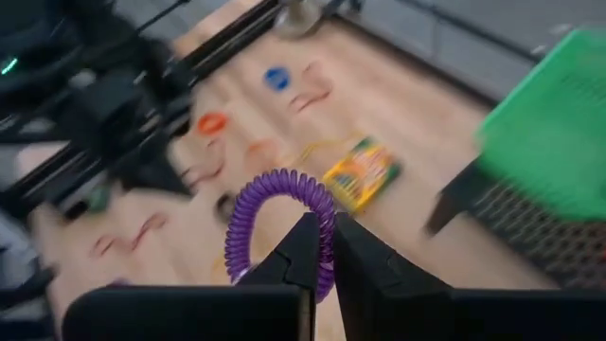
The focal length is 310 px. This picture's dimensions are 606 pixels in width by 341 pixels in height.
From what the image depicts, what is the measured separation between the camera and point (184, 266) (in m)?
0.47

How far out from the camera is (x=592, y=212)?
226mm

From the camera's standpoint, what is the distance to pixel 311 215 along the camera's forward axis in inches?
4.03

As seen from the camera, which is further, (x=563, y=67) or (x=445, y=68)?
(x=445, y=68)

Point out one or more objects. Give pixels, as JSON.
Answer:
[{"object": "green mesh basket", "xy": [554, 137]}, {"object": "purple coiled plastic ring", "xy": [280, 227]}]

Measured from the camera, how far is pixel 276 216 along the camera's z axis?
0.47 m

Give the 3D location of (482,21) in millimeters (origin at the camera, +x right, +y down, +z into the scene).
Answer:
(967, -802, 1608)

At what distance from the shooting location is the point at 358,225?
9.3 cm

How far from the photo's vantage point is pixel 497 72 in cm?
49.8

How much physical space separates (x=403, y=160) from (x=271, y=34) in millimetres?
416

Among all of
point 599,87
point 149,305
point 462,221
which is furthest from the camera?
point 462,221

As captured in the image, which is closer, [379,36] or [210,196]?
[210,196]

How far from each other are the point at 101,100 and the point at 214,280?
289 mm

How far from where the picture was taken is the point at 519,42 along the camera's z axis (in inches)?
58.66

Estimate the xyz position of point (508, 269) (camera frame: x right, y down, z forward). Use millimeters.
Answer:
(255, 119, 371)

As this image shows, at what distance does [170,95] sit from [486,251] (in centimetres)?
43.2

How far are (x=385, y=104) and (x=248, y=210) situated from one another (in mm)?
452

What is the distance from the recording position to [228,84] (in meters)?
0.63
